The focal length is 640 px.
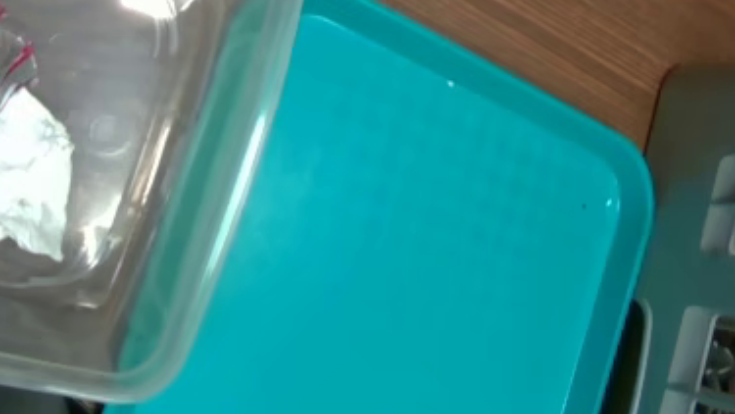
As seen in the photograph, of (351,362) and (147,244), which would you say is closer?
(147,244)

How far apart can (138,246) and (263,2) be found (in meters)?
0.134

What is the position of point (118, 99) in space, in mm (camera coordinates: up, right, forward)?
(50, -116, 290)

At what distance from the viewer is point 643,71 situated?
45.2 centimetres

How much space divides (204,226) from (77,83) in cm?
11.6

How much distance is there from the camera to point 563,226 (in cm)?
41.6

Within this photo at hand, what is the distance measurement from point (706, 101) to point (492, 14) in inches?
6.17

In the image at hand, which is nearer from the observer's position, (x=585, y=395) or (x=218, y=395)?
(x=218, y=395)

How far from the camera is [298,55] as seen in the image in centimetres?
33.2

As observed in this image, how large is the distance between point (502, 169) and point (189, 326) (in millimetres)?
244

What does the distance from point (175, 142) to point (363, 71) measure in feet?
0.361

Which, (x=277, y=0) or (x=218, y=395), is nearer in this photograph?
(x=277, y=0)

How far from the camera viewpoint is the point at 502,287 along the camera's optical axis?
1.296 ft

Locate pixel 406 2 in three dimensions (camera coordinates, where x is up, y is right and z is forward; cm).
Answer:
(11.3, 2.1, 36.4)

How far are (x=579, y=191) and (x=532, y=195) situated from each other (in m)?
0.039

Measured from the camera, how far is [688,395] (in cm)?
38.6

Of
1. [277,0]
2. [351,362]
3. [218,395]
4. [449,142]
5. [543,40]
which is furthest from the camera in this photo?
[543,40]

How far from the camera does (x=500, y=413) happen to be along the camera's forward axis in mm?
398

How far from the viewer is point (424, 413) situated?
0.372 m

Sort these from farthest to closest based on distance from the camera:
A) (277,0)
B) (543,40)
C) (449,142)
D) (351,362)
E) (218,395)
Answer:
(543,40) > (449,142) > (351,362) > (218,395) > (277,0)

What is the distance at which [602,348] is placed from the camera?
0.423 m

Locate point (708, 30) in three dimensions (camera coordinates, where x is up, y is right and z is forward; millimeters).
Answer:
(126, 245, 481)

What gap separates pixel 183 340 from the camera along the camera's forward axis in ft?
0.655
